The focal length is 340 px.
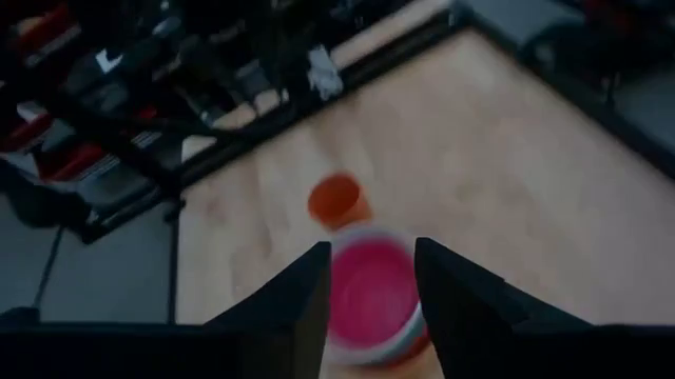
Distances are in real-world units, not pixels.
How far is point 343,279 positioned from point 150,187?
61.0cm

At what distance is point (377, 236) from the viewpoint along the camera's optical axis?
41.3 cm

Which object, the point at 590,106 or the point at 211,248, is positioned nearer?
the point at 590,106

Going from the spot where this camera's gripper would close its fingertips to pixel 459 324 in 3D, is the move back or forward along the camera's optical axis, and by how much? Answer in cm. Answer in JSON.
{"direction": "back", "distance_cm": 3.5}

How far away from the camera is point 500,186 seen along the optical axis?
476 mm

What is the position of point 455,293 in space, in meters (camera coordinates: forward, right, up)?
(0.075, 0.025, -0.022)

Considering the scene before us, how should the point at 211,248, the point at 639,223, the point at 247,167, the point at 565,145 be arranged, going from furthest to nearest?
the point at 247,167
the point at 211,248
the point at 565,145
the point at 639,223

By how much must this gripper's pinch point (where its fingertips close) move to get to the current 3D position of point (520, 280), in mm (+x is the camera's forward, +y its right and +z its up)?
(293, 203, -87)

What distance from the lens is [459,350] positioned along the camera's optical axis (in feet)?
0.25

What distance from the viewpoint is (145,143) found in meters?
0.66

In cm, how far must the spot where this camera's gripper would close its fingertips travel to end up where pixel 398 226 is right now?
40.7

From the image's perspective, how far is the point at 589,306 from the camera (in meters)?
0.36

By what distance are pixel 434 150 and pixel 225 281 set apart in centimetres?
41.4

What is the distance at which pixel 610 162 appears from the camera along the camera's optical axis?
433 millimetres

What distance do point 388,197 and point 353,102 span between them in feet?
0.85

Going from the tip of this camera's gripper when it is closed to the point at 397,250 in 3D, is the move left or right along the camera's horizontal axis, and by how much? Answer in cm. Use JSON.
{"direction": "right", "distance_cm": 5.7}

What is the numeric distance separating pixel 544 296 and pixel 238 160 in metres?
0.62

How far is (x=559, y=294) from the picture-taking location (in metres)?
0.38

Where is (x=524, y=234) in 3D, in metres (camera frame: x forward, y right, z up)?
(0.429, 0.233, -0.055)

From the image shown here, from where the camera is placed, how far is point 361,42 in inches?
32.11

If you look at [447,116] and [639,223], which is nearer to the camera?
[639,223]

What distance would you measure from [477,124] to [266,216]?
1.297ft

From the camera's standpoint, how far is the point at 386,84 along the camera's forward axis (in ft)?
2.29

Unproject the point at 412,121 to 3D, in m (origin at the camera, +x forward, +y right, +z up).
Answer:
(0.610, 0.131, 0.123)

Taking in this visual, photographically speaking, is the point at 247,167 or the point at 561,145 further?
the point at 247,167

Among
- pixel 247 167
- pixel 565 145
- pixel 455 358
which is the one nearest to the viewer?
pixel 455 358

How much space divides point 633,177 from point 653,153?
0.121 feet
